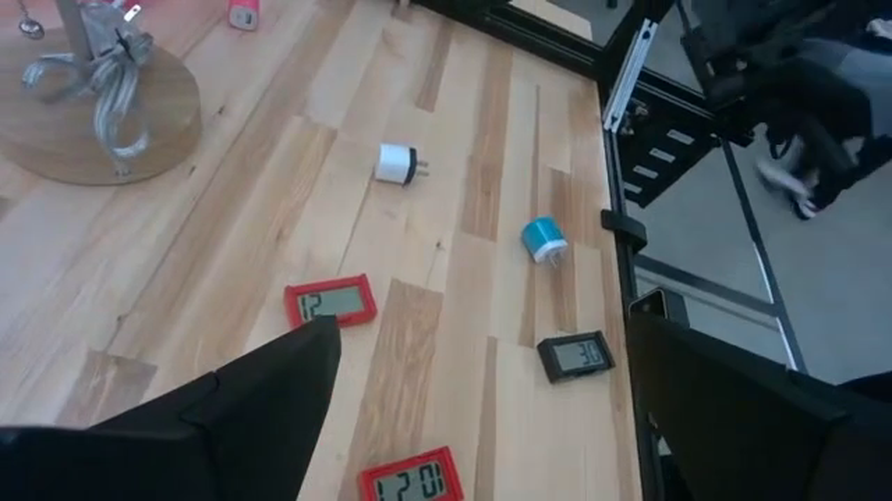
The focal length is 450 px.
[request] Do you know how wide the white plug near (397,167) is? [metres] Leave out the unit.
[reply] 0.034
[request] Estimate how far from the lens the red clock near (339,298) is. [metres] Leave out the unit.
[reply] 0.345
